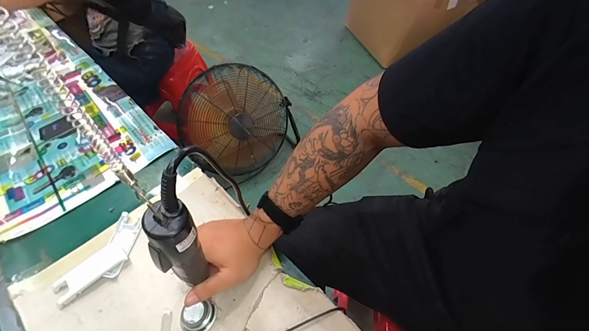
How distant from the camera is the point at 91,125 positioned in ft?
2.117

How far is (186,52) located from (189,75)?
11.9cm

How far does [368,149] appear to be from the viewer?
360mm

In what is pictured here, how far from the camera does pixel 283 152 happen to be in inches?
61.72

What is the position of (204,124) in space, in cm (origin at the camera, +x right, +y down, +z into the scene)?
(-38.6, -17.7, 122.2)

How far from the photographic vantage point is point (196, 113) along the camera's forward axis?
1200mm

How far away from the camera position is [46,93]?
2.403ft

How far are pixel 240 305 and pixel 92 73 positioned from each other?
0.756 metres

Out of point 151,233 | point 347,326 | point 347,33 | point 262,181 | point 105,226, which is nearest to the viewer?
point 151,233

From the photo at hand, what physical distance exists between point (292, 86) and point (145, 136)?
1.596 meters

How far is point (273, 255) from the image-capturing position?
43.7 centimetres

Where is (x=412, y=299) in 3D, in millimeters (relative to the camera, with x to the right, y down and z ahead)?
(193, 221, 466)

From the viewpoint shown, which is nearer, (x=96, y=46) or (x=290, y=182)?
(x=290, y=182)

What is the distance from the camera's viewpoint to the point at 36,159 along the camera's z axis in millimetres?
597

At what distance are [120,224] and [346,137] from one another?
406mm

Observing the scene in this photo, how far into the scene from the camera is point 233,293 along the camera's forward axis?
0.414 m

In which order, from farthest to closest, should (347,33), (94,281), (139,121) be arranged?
(347,33), (139,121), (94,281)

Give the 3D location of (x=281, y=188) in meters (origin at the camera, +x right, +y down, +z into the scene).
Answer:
(-0.018, 0.032, 0.395)

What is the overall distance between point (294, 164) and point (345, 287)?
0.334 m

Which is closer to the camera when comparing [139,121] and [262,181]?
[139,121]

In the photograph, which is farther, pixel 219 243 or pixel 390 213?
pixel 390 213

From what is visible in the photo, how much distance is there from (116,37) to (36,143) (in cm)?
69.9

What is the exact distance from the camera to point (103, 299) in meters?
0.419
